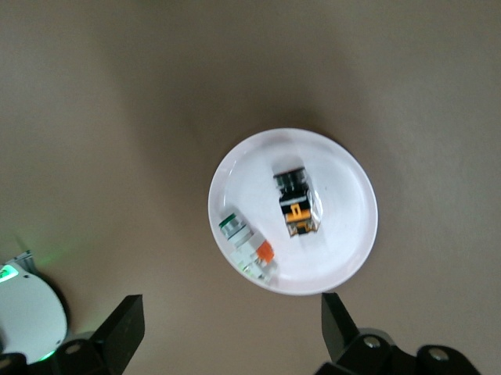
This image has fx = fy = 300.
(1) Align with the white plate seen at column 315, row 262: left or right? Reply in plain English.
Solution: Hmm, right.
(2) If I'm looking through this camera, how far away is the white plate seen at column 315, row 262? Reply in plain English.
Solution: It's 34.1 cm away.
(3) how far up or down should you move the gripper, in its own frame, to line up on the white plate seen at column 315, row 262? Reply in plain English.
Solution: You'd move 4.3 cm down.
